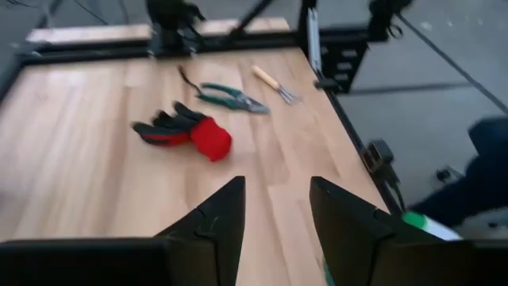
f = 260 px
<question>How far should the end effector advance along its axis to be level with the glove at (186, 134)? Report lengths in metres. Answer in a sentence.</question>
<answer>Only counting the approach direction, the glove at (186, 134) is forward of the fingertip plane by 0.353 metres.</answer>
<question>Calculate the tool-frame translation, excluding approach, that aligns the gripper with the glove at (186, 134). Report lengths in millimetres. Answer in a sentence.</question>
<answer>The in-plane displacement from the gripper axis to the glove at (186, 134) amounts to 138 millimetres to the left and 87 millimetres down.</answer>
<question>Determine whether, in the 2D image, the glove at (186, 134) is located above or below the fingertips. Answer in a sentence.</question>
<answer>In the 2D image, the glove at (186, 134) is above the fingertips.</answer>
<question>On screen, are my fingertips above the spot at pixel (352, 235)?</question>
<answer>Yes.</answer>
